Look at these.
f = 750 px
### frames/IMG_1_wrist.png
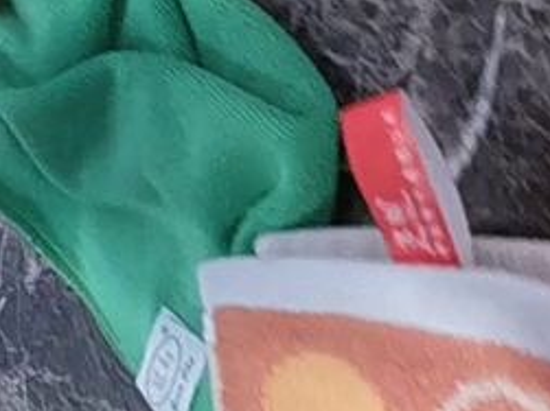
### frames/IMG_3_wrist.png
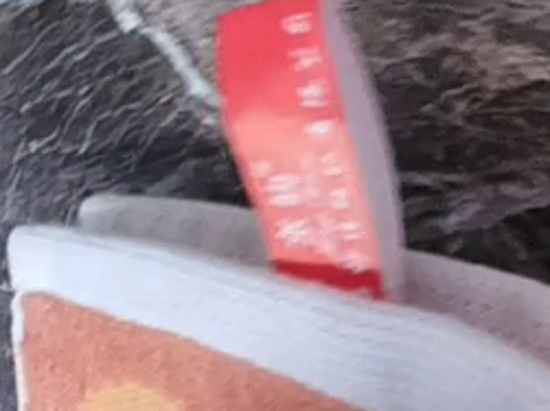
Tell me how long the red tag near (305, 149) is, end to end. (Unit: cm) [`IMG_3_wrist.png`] 3.5 centimeters
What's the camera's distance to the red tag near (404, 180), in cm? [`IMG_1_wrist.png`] 13.8 centimeters
